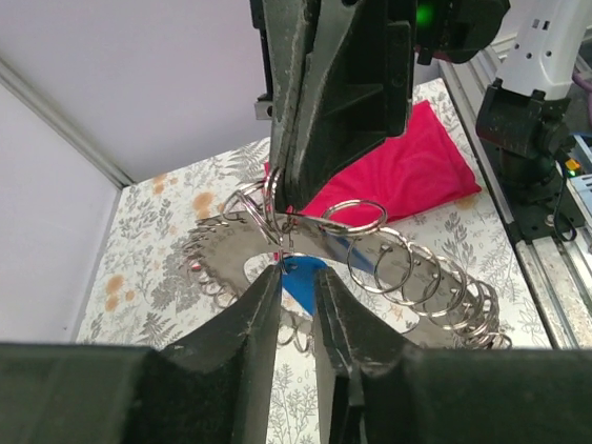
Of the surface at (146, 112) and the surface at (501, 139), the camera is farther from the surface at (146, 112).
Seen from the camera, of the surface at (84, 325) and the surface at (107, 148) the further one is the surface at (107, 148).
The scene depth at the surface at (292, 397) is 50 centimeters.
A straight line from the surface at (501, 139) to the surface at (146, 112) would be 67 centimeters long.
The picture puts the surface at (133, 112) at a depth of 83 centimeters.
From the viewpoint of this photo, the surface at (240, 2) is 67 centimeters away.
